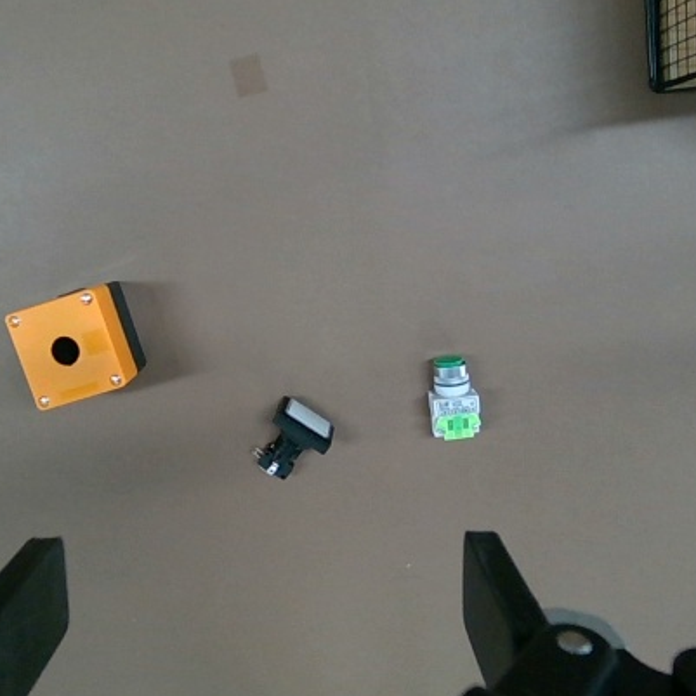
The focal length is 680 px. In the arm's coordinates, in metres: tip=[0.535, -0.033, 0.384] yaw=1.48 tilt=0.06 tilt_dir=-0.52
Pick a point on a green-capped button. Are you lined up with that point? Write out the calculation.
Green-capped button: pixel (450, 398)
Going straight down, the gripper lands at: (311, 302)
Error right in the image ≈ 0.110 m
Error up in the image ≈ -0.074 m
Image right, in the arm's axes = (cos(yaw), sin(yaw)) = (cos(1.48), sin(1.48)) = (0.091, 0.996)
Image up, in the arm's axes = (-sin(yaw), cos(yaw)) = (-0.996, 0.091)
Move = error right × image right + error up × image up = 0.110 × (0.091, 0.996) + (-0.074) × (-0.996, 0.091) = (0.084, 0.103) m
New position = tip + move = (0.535, -0.033) + (0.084, 0.103) = (0.619, 0.070) m
Distance to move = √(0.084² + 0.103²) = 0.133 m
Lined up (within 0.02 m)? 0.133 ≥ 0.02, so no
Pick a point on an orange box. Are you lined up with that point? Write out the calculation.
Orange box: pixel (72, 344)
Going straight down, the gripper lands at: (311, 302)
Error right in the image ≈ -0.178 m
Error up in the image ≈ -0.020 m
Image right, in the arm's axes = (cos(yaw), sin(yaw)) = (cos(1.48), sin(1.48)) = (0.091, 0.996)
Image up, in the arm's axes = (-sin(yaw), cos(yaw)) = (-0.996, 0.091)
Move = error right × image right + error up × image up = -0.178 × (0.091, 0.996) + (-0.020) × (-0.996, 0.091) = (0.004, -0.179) m
New position = tip + move = (0.535, -0.033) + (0.004, -0.179) = (0.539, -0.212) m
Distance to move = √(0.004² + (-0.179)²) = 0.179 m
Lined up (within 0.02 m)? 0.179 ≥ 0.02, so no
